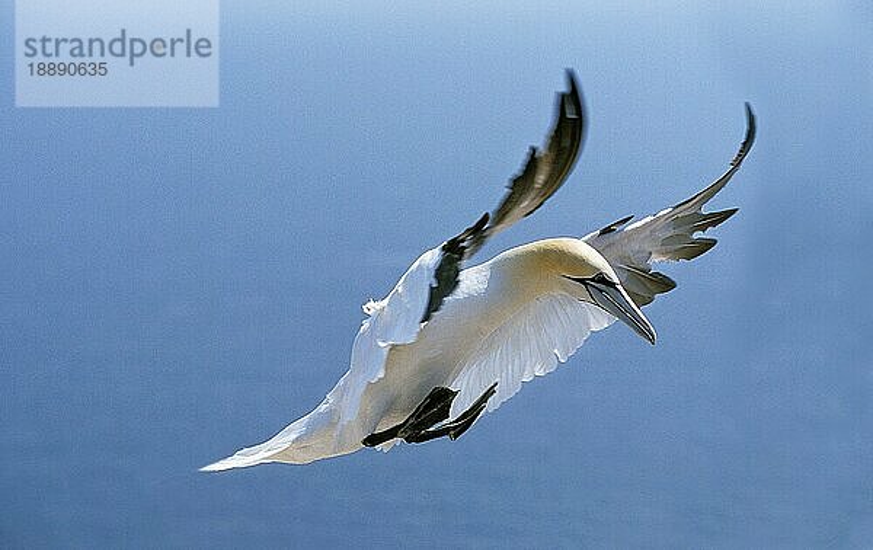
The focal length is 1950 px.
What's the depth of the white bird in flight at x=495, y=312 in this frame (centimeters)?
About 271.9 centimeters
